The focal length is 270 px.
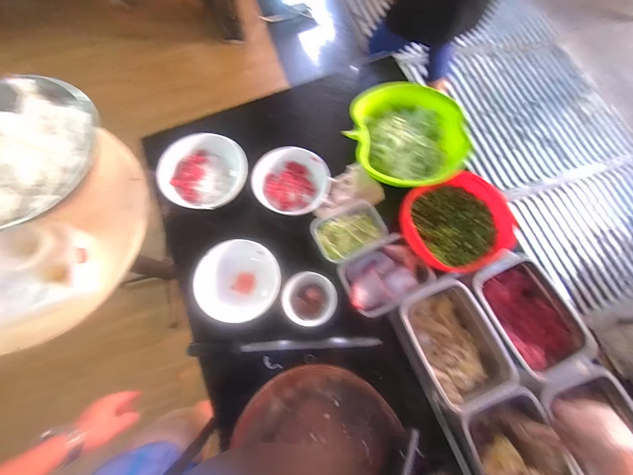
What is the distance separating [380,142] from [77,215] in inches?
27.92

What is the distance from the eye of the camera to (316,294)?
22.48 inches

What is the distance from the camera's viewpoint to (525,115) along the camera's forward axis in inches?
60.99

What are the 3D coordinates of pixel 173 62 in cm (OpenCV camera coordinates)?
(-89.8, -110.1, 168.4)

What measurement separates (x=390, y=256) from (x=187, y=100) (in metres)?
1.79

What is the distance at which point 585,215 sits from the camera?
1.42 m

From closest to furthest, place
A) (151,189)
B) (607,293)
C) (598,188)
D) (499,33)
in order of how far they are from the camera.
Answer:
1. (151,189)
2. (607,293)
3. (598,188)
4. (499,33)

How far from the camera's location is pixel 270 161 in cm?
64.0

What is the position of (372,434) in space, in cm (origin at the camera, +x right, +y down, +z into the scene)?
(10.5, 36.8, 50.0)

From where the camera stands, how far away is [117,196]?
0.64 m

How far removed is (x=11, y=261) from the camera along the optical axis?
0.55 m

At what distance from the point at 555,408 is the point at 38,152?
112.9cm

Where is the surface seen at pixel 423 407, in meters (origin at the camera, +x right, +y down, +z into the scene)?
(0.212, 0.336, 0.529)

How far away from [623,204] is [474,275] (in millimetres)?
1612

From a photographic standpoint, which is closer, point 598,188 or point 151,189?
point 151,189

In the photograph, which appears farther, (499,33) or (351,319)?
(499,33)

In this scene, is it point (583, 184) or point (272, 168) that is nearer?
point (272, 168)

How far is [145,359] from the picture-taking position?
3.966ft

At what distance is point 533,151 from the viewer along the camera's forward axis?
1.51m

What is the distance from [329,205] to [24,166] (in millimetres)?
649

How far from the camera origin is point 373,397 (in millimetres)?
520

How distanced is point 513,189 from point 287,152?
1.37 m

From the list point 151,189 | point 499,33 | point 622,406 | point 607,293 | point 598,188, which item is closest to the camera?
point 622,406
